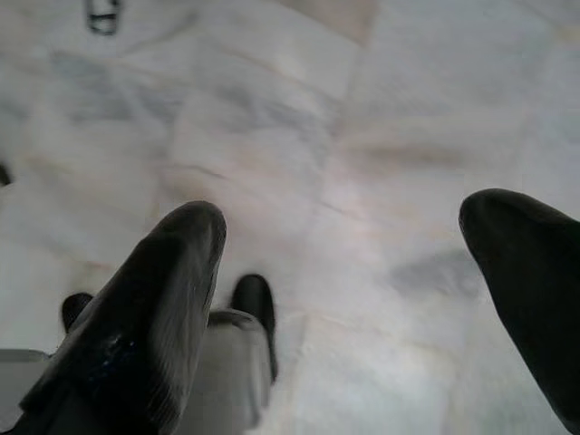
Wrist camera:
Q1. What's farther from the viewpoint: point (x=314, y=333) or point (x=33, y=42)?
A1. Point (x=33, y=42)

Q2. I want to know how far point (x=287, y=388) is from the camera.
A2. ~24.9 inches

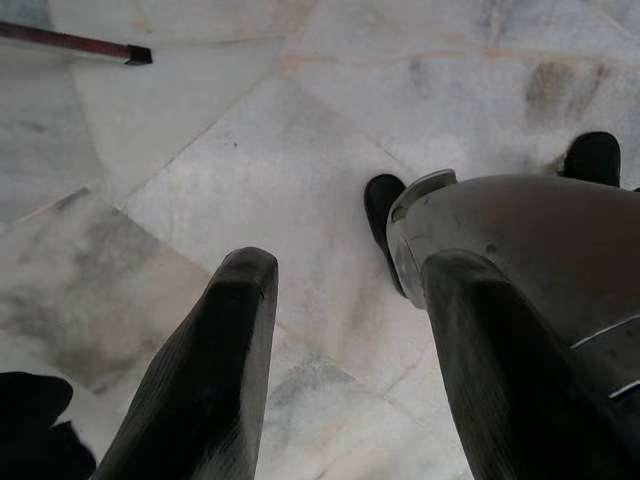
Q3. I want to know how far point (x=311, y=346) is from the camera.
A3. ~26.1 inches

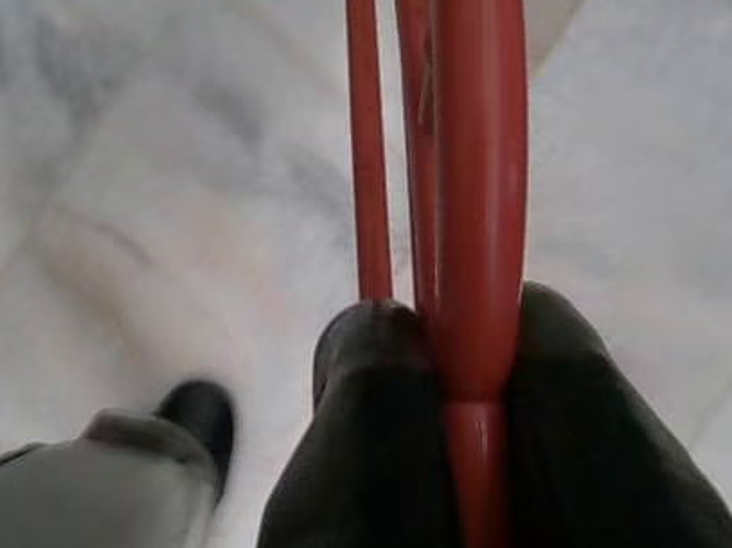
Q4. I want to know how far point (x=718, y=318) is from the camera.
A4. ~28.2 inches

